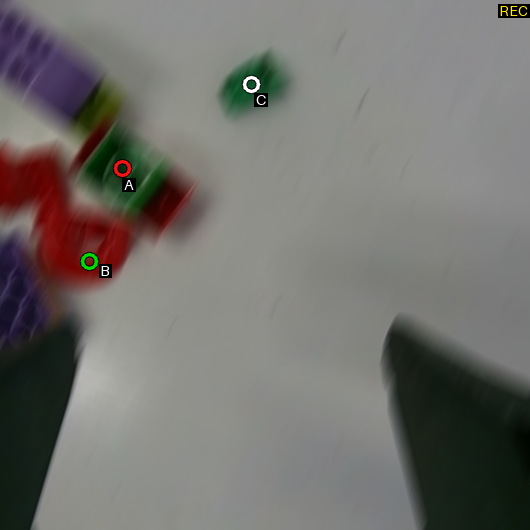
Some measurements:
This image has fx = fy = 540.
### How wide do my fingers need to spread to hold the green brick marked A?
1.4 inches.

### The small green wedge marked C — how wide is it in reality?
0.8 inches.

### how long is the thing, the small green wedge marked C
1.4 inches.

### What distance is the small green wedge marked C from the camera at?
11.3 inches.

